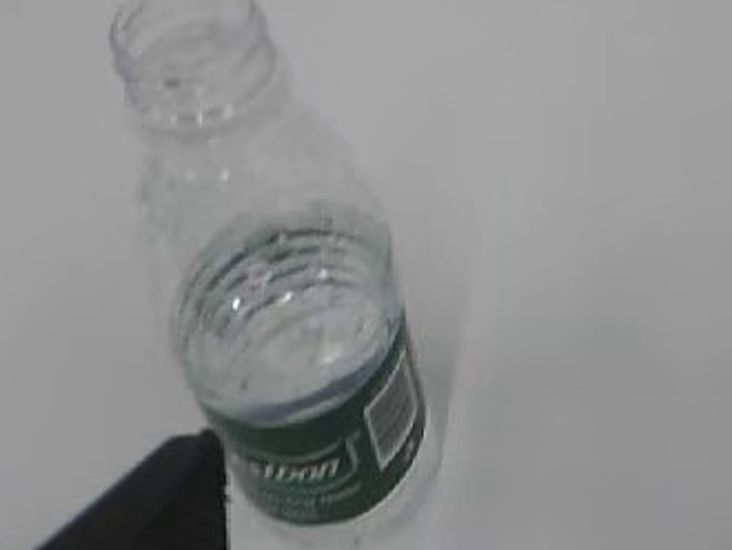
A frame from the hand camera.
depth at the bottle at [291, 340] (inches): 10.2
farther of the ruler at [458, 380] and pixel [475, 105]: not in this picture
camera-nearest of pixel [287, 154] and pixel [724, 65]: pixel [287, 154]
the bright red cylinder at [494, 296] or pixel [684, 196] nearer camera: bright red cylinder not visible
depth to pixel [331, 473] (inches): 11.4
